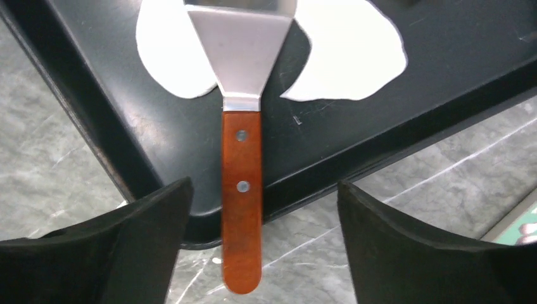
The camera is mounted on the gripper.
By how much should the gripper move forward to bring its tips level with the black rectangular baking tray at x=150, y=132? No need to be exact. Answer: Approximately 2 inches.
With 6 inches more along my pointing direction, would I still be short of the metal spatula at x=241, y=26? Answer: No
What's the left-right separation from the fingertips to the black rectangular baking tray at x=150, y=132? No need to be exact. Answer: 3 inches left or so.
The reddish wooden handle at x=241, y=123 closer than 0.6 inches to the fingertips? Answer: No
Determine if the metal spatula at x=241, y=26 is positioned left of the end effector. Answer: Yes
